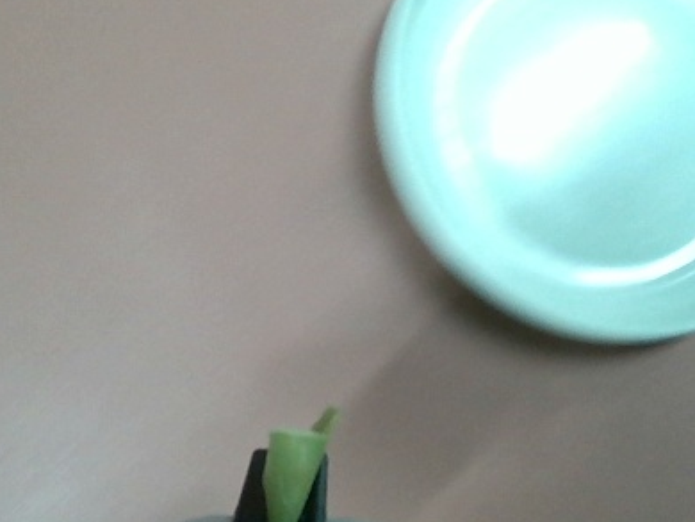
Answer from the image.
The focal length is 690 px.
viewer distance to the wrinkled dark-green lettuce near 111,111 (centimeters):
can't see any wrinkled dark-green lettuce
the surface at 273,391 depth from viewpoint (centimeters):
27.8
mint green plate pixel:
407,155
